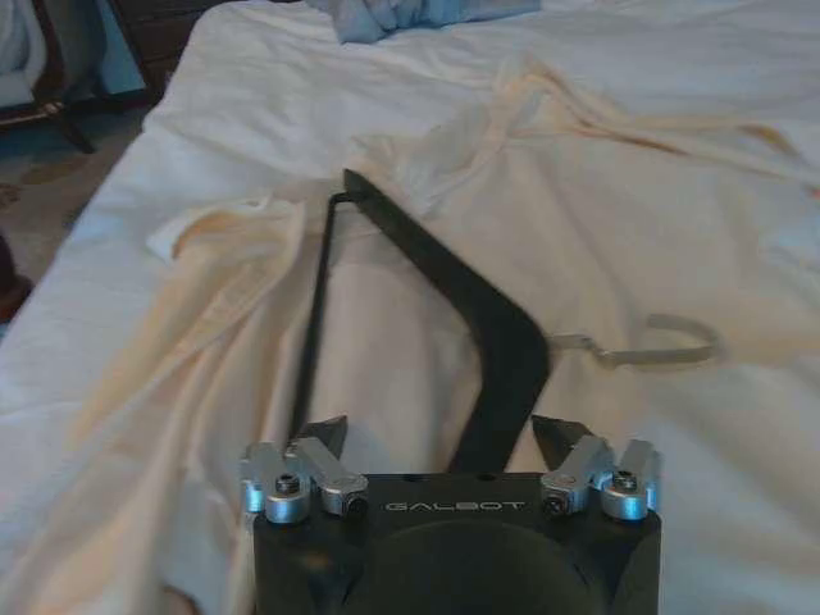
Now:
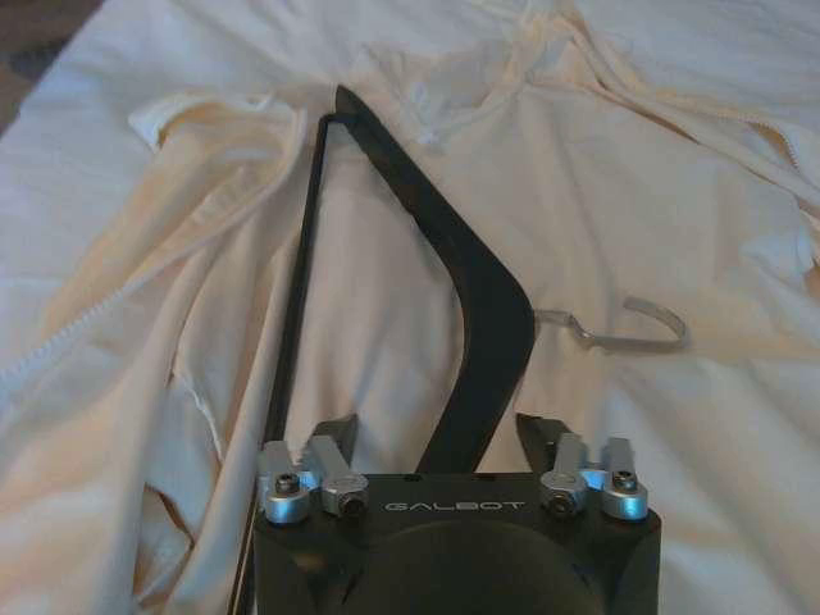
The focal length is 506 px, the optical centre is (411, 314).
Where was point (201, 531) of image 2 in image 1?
out of view
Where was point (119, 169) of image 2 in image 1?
[140, 287]
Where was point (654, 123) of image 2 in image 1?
[641, 147]
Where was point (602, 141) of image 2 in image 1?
[594, 174]
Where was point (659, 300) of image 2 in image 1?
[682, 313]
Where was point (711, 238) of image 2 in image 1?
[725, 242]
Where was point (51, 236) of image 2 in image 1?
[80, 357]
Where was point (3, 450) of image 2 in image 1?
[29, 570]
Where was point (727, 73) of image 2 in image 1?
[710, 89]
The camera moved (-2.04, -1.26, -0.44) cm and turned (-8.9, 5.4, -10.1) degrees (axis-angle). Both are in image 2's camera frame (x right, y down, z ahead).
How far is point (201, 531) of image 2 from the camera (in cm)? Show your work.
Same point in image 1: out of view, so can't triangulate
Depth by eye ≈ 18.8 cm
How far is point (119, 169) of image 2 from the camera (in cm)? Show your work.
Same point in image 1: (140, 287)
Lens distortion: small
Without the rotation = (140, 287) rotated by (8.9, -5.4, 10.1) degrees = (83, 147)
Shift in x = 83 - 119 = -36 px
Pixels from centre = 83 - 411 = -328 px
Depth = (focal length · move right - pixels from centre · move ahead) / shift = (506 · (-2.04) - (-328) · (-0.44)) / (-36) = (-1032.24 - 144.32) / (-36) = -1176.56 / (-36) = 32.7 cm
